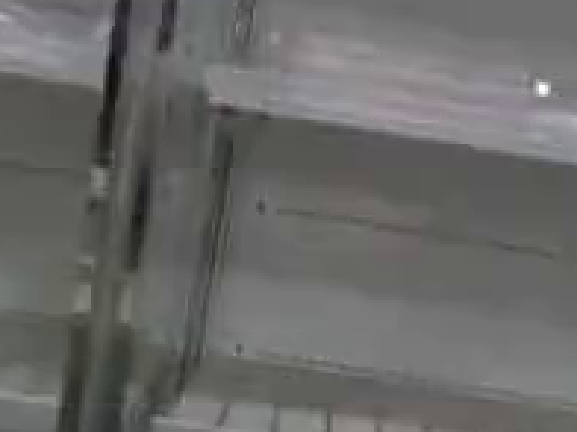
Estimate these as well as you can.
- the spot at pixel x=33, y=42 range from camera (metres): 1.0
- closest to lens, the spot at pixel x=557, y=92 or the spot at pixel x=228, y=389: spot at pixel x=228, y=389
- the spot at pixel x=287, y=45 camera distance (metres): 1.4
